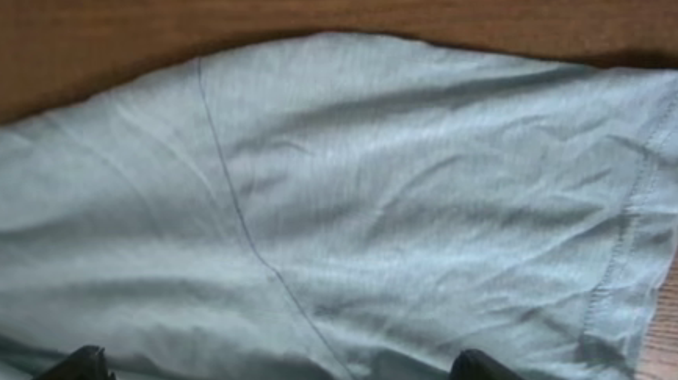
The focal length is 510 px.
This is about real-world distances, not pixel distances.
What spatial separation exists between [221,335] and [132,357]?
0.167ft

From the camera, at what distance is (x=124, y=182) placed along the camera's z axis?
233 millimetres

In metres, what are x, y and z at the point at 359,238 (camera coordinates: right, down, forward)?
(0.009, 0.022, 0.236)

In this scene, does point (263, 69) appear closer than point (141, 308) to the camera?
Yes

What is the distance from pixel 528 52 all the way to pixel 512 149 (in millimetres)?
41

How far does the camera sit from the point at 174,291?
0.24 meters

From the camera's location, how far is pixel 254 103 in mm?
225

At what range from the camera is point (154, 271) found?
0.795 ft

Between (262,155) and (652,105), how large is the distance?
164mm

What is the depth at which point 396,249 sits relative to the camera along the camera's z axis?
0.24m

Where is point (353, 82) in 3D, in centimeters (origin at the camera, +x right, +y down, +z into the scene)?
(0.6, -4.7, 22.4)

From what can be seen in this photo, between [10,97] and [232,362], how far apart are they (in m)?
0.17

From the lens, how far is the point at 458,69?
0.22 m

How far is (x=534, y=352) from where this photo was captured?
9.67 inches

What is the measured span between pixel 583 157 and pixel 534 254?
0.153 ft

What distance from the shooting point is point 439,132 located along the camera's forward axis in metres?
0.23

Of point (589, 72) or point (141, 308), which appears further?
point (141, 308)

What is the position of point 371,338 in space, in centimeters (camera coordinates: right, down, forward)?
(1.5, 7.1, 24.6)

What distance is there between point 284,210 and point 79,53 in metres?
0.12

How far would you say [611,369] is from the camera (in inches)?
9.69
